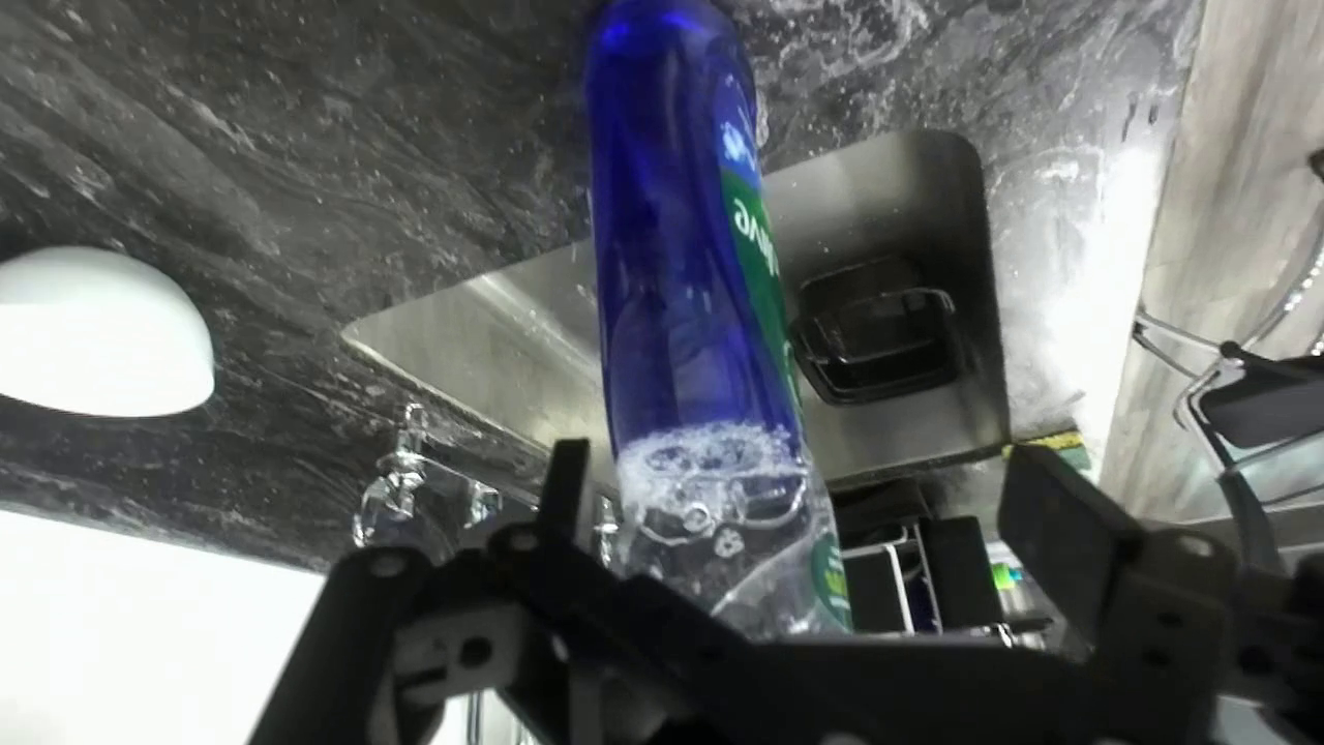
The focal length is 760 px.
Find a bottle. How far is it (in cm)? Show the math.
Pixel: (671, 279)
Opposite edges: (599, 339), (781, 306)
Span in pixels = √((781 − 599)² + (339 − 306)²) = 185 px
Actual span ≈ 5.5 cm
Depth = focal length × actual span / span in pixels = 760 × 5.5 / 185 = 22.6 cm
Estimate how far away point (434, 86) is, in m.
0.305
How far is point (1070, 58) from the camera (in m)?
0.314
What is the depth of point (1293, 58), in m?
1.510
